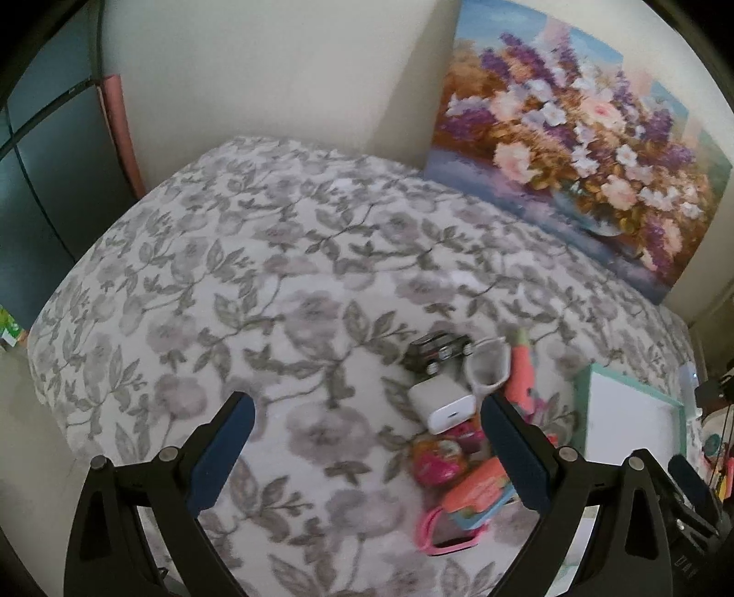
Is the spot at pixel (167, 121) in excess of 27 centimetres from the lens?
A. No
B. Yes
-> B
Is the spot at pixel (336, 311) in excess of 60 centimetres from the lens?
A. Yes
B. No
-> B
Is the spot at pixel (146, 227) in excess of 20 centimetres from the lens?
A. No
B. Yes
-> B
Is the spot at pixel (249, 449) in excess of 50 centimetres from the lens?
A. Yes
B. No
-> B
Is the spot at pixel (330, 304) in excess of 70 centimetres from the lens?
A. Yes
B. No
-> B
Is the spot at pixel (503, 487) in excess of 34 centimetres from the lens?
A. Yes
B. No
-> B
